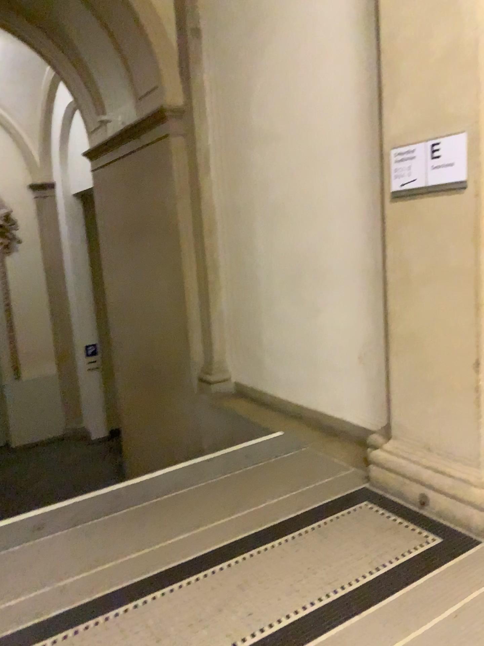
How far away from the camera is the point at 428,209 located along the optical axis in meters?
2.57

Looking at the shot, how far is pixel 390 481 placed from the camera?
289cm

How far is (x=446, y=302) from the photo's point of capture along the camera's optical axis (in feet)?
8.46

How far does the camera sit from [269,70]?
12.9 ft

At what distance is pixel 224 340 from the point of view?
16.0 feet

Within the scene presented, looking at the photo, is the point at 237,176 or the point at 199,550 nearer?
the point at 199,550

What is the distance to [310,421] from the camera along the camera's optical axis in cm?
406

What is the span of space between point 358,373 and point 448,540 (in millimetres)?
1283

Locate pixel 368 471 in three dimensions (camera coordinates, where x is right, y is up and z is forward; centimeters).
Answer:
(72, -89, 305)

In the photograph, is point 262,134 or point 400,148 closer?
point 400,148

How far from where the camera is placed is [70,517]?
2875 millimetres

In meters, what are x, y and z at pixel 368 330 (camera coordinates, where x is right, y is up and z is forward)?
(0.81, -0.09, 3.43)

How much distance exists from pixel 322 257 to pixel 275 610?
2.30 m

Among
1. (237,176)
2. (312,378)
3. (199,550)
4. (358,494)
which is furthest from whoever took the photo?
(237,176)

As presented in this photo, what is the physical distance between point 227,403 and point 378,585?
8.76 ft

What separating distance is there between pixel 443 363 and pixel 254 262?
2123 millimetres

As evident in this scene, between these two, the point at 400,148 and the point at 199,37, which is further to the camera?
the point at 199,37

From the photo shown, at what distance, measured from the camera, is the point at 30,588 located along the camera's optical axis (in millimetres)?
2299

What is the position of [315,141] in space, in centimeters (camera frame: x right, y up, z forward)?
(50, 117, 360)

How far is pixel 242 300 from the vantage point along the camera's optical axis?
4.69 m

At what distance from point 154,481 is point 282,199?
2.19m

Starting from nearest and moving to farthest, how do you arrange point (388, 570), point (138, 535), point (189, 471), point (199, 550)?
1. point (388, 570)
2. point (199, 550)
3. point (138, 535)
4. point (189, 471)

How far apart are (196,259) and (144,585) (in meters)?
3.12
